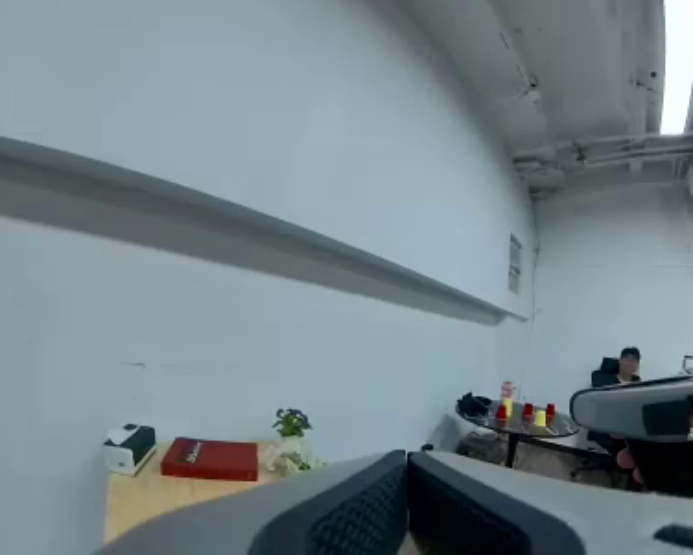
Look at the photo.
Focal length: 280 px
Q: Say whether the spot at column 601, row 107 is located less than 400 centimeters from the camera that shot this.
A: yes
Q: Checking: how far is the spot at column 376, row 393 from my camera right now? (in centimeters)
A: 131.0
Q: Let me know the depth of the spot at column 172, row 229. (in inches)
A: 31.8
